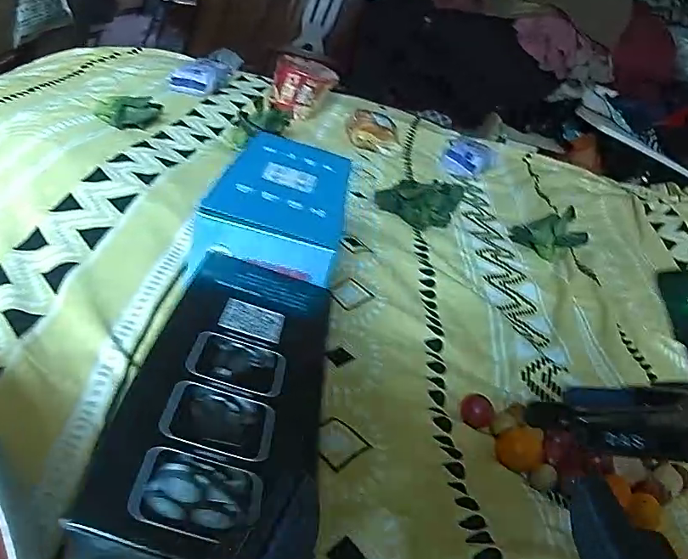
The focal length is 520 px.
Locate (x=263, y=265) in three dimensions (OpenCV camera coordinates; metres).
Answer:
(-0.044, -0.008, 0.287)

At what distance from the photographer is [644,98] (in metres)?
1.428

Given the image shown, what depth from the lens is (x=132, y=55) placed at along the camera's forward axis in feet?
3.652

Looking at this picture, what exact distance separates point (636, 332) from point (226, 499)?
2.257ft

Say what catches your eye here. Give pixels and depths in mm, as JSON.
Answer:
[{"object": "black box", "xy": [212, 411], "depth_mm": 177}, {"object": "blue box", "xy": [273, 210], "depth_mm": 300}, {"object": "red cup", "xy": [305, 82], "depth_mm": 986}]

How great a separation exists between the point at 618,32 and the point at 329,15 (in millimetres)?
1056

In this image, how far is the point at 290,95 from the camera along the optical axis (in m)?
1.002

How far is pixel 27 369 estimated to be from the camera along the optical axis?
0.317m

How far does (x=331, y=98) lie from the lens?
117.9 cm

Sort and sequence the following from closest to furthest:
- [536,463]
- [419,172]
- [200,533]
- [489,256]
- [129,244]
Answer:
[200,533] < [536,463] < [129,244] < [489,256] < [419,172]

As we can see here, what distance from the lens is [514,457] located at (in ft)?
1.272

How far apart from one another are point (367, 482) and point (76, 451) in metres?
0.192

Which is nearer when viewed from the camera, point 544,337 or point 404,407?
point 404,407

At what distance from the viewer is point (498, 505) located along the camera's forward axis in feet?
1.116

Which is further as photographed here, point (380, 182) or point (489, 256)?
point (380, 182)

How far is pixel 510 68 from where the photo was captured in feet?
4.832

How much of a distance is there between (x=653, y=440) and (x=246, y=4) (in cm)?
211.9

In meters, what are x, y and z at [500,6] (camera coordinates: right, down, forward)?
(0.441, -0.874, 1.433)
